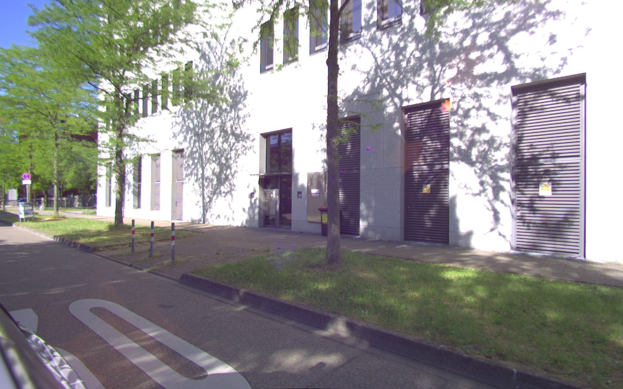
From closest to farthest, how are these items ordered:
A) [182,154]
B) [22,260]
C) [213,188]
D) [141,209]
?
[22,260] → [213,188] → [182,154] → [141,209]

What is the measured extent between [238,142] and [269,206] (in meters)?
3.52

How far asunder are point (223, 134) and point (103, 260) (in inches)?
361

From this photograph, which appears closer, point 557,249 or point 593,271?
point 593,271

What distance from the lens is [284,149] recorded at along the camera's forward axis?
21507 mm

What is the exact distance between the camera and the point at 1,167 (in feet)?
121

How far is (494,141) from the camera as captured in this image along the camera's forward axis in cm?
859

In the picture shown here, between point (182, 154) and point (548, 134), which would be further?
point (182, 154)

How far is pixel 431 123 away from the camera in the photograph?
32.8 ft

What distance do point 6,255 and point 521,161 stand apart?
48.8ft

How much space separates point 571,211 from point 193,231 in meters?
13.8

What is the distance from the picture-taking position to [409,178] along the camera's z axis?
10.3 metres

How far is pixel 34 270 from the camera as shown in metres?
7.63

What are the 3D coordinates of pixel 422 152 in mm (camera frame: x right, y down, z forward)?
(3613, -1228, 10108)

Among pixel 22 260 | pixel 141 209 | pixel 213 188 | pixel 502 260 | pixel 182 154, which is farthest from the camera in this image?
pixel 141 209

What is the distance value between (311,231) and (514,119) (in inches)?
294

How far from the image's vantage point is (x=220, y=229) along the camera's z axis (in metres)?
15.6

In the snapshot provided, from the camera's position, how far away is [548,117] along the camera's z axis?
8.05 m

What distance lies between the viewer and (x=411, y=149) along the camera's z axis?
10.3m

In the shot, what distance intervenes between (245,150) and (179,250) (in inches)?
258

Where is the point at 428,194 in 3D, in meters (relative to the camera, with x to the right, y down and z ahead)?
(3.73, 0.05, 9.90)

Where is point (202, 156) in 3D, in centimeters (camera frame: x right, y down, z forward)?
(-575, -200, 1792)
